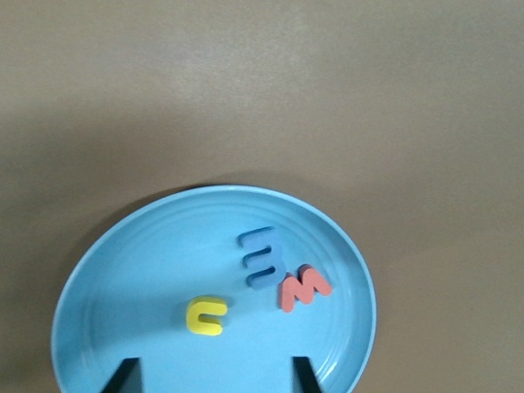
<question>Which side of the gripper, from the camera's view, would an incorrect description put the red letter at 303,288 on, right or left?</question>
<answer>left</answer>
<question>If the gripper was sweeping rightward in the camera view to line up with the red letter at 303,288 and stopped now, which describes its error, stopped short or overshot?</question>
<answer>stopped short</answer>
